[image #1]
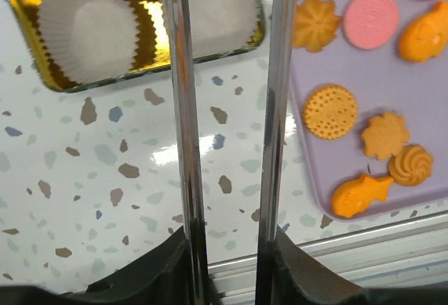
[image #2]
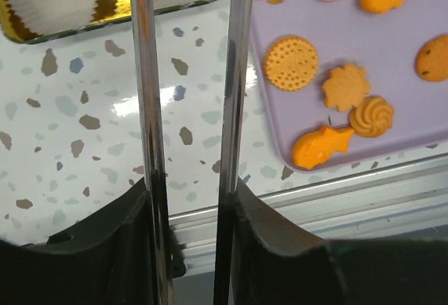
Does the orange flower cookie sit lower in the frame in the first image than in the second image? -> yes
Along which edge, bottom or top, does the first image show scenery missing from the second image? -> top
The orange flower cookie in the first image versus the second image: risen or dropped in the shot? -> dropped
